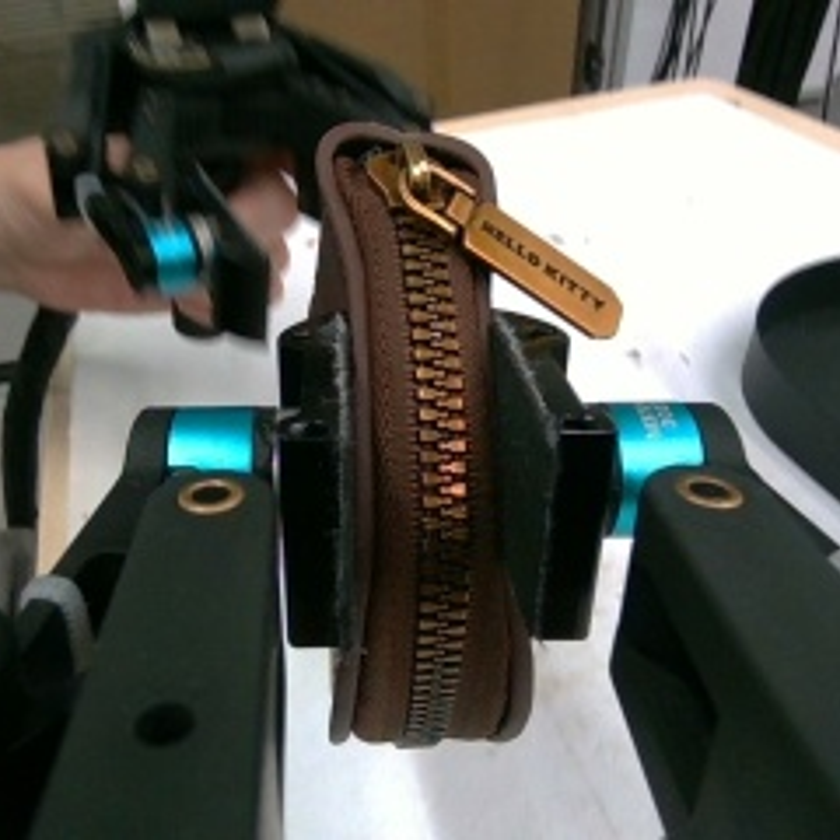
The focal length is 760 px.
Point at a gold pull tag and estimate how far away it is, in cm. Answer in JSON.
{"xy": [421, 187], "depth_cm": 11.1}
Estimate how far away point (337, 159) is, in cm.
11.8
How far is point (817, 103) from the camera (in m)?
2.229
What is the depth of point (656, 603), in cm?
7.7
